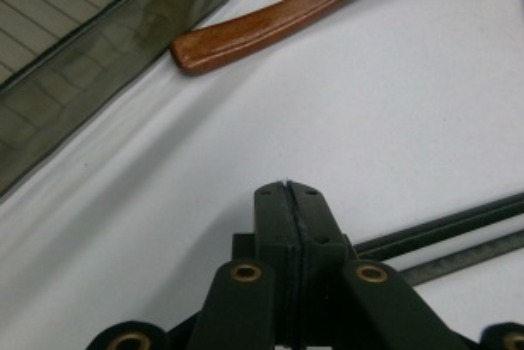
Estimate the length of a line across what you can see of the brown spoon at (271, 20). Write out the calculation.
Physical size ≈ 1.4 cm
Endpoints: (267, 8), (279, 40)
Apparent size = √((279 − 267)² + (40 − 8)²) = 34 px
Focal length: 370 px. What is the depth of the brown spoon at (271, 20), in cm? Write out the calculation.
Distance = focal length × physical size ÷ apparent size = 370 × 1.4 ÷ 34 = 15.2 cm
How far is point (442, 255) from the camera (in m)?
0.120
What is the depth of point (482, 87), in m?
0.145
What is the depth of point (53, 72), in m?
0.105
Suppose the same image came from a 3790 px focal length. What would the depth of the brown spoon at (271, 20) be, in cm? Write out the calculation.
Distance = focal length × physical size ÷ apparent size = 3790 × 1.4 ÷ 34 = 156.1 cm
